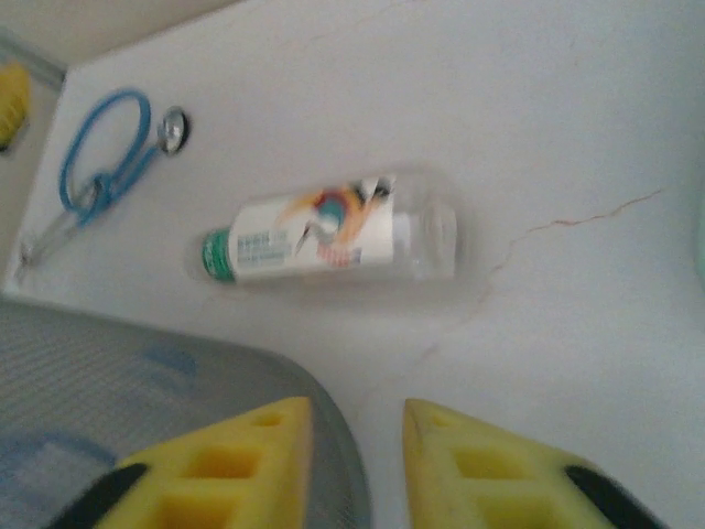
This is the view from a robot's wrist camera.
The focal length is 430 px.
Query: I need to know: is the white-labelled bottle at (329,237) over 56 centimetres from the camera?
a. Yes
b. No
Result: b
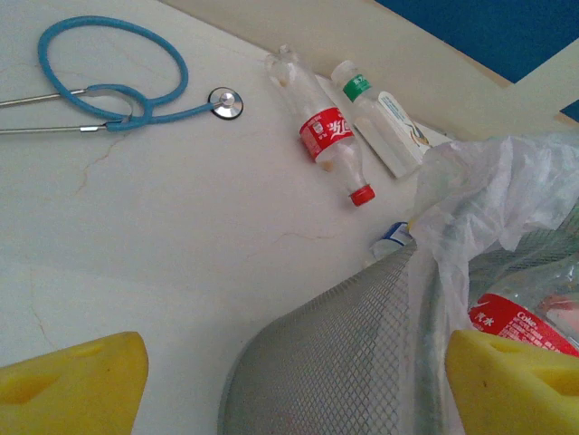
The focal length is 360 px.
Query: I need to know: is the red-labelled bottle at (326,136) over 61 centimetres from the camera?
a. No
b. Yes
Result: a
